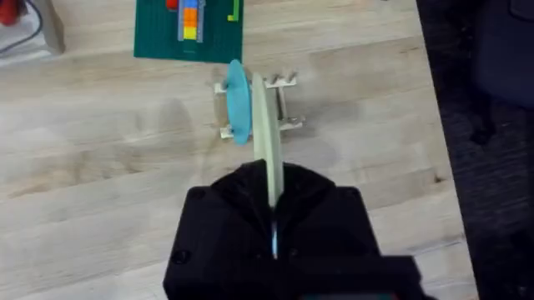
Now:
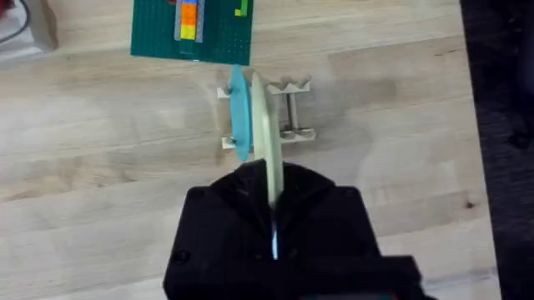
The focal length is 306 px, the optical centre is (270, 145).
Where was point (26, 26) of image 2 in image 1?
[39, 30]
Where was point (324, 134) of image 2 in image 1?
[310, 122]
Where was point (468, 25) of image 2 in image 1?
[427, 35]
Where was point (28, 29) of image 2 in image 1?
[41, 33]
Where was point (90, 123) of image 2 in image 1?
[96, 120]
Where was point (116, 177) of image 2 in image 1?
[122, 169]
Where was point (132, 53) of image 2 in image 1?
[135, 55]
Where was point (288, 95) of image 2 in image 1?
[277, 88]
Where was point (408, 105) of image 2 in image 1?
[380, 95]
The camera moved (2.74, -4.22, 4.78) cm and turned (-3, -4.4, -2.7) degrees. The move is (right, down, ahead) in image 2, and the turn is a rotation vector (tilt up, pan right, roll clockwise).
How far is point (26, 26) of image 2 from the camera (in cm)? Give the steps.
Match in image 1: (39, 30)
Lens distortion: small
Corrected for the turn = (39, 30) rotated by (3, 4.4, 2.7) degrees = (75, 8)
Shift in x = 75 − 26 = 49 px
Pixels from centre = 75 − 270 = -195 px
Depth = (focal length × move right − pixels from centre × move ahead) / shift = (306 × 2.74 − (-195) × 4.78) / 49 = (838.44 − (-932.1)) / 49 = 1770.54 / 49 = 36.1 cm
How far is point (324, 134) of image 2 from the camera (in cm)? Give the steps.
Match in image 1: (310, 122)
Lens distortion: small
Corrected for the turn = (310, 122) rotated by (3, 4.4, 2.7) degrees = (336, 108)
Shift in y = 108 − 134 = -26 px
Pixels from centre = 108 − 145 = -37 px
Depth = (focal length × move down − pixels from centre × move ahead) / shift = (306 × (-4.22) − (-37) × 4.78) / (-26) = (-1291.32 − (-176.86)) / (-26) = -1114.46 / (-26) = 42.9 cm
